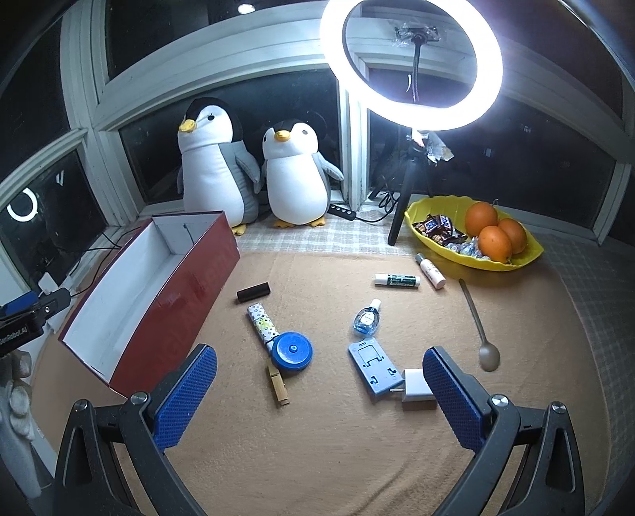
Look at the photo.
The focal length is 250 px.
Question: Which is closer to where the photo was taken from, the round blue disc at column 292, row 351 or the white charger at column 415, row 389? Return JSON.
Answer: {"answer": "white charger"}

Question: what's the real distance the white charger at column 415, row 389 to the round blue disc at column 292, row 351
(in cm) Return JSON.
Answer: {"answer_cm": 15.2}

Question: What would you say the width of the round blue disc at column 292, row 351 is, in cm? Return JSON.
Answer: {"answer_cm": 4.9}

